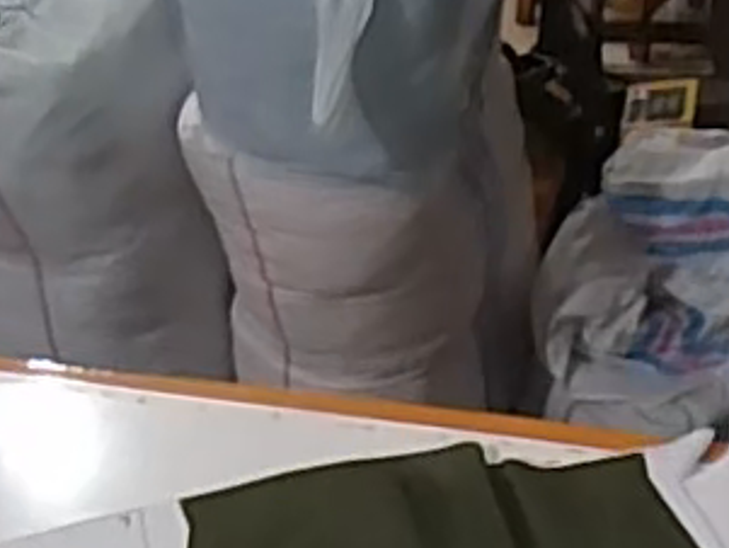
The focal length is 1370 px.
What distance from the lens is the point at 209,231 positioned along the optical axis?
5.322 ft

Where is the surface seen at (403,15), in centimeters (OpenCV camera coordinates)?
(3.8, -25.6, 134.6)

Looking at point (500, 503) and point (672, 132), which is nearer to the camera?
point (500, 503)

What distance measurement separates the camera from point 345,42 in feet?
4.312

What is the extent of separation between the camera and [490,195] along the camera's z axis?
1648 mm

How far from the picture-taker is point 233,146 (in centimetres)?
148.8

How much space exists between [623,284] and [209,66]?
2.203 feet

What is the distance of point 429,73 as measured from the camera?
1.413 m

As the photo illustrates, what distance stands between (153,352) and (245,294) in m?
0.138

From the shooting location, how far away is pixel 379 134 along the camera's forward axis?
4.664 feet

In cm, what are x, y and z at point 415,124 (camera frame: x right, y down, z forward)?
(5.4, -15.9, 144.9)

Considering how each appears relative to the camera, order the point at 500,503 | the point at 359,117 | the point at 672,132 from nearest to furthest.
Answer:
the point at 500,503 < the point at 359,117 < the point at 672,132

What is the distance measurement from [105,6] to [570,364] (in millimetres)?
760

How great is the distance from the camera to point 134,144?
1.551m

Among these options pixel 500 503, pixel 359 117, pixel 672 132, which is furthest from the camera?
pixel 672 132

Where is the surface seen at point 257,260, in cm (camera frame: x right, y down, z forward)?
(-12.1, -1.6, 155.7)

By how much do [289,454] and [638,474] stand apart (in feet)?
0.804

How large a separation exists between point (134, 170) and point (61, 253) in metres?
0.132

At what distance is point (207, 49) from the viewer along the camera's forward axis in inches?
56.67

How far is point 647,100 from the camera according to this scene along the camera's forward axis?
216.4 cm

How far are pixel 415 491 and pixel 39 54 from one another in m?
0.778

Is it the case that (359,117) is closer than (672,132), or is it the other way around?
(359,117)
